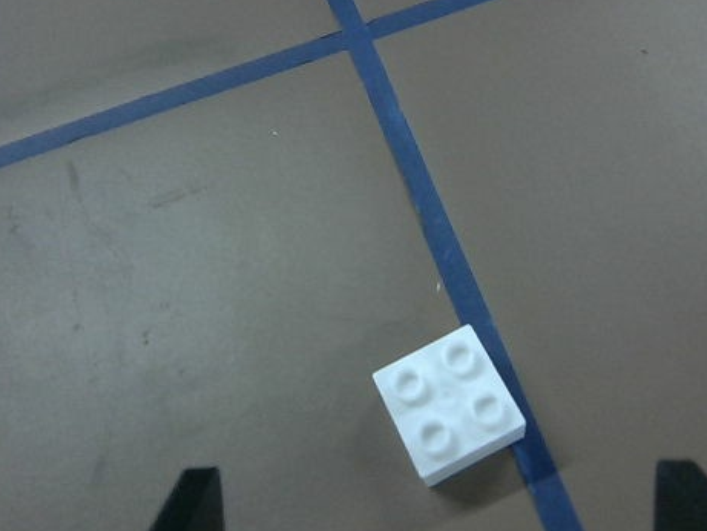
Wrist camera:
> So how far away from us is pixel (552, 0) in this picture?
26.7cm
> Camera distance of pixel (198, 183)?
26.1cm
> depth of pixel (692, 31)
25.1cm
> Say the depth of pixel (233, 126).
26.8cm
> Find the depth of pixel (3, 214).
26.9cm
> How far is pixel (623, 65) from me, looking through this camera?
25.0cm
